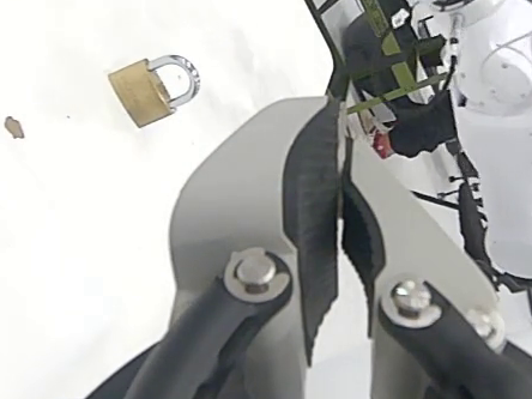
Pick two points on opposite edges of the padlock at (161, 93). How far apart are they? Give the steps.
Physical size ≈ 4.3 cm
Endpoints: (145, 59), (171, 114)
Size in pixels = √((171 - 145)² + (114 - 59)²) = 61 px
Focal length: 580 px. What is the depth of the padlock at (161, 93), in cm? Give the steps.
Depth = focal length × physical size / size in pixels = 580 × 4.3 / 61 = 40.9 cm
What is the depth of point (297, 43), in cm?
77.3
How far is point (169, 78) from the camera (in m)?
0.467
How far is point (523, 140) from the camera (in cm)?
62.8
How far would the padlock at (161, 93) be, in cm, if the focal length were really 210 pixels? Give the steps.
Depth = focal length × physical size / size in pixels = 210 × 4.3 / 61 = 14.8 cm
